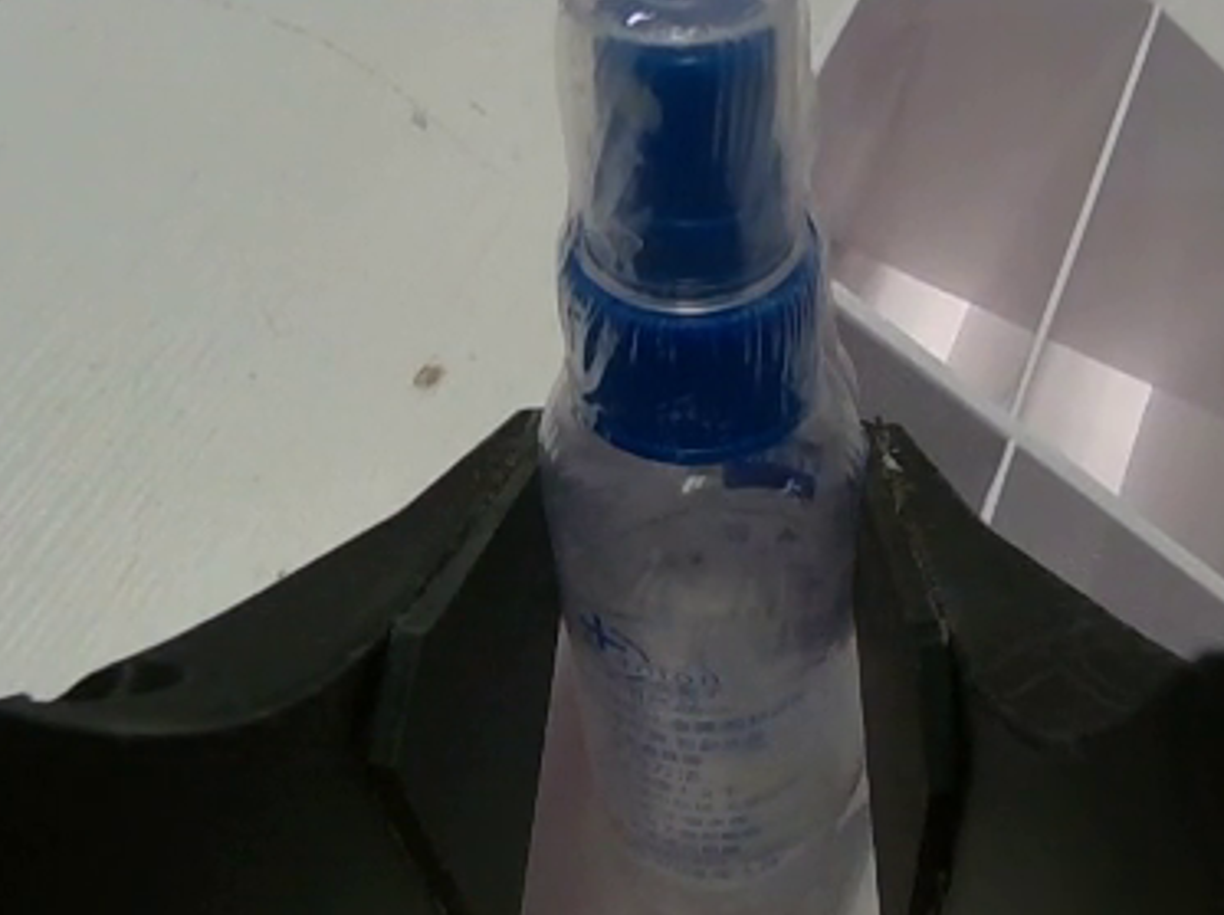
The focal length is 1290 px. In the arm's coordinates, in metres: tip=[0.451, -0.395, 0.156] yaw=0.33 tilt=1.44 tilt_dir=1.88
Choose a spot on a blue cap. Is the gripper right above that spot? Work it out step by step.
Blue cap: pixel (690, 359)
Spot straight below the gripper: (710, 448)
Offset right in the picture ≈ -0.007 m
Offset up in the picture ≈ -0.010 m (as if seen from straight overhead; perspective puts the point's pixel above the landing spot)
Picture right, in the arm's axes = (cos(yaw), sin(yaw)) = (cos(0.33), sin(0.33)) = (0.946, 0.324)
Picture up, in the arm's axes = (-sin(yaw), cos(yaw)) = (-0.324, 0.946)
Move = offset right * picture right + offset up * picture up = -0.007 * (0.946, 0.324) + (-0.010) * (-0.324, 0.946) = (-0.003, -0.012) m
Goal = tip + move = (0.451, -0.395) + (-0.003, -0.012) = (0.448, -0.407) m
Distance to move = sqrt((-0.003)^2 + (-0.012)^2) = 0.012 m
Lined up (within 0.02 m)? 0.012 < 0.02, so yes
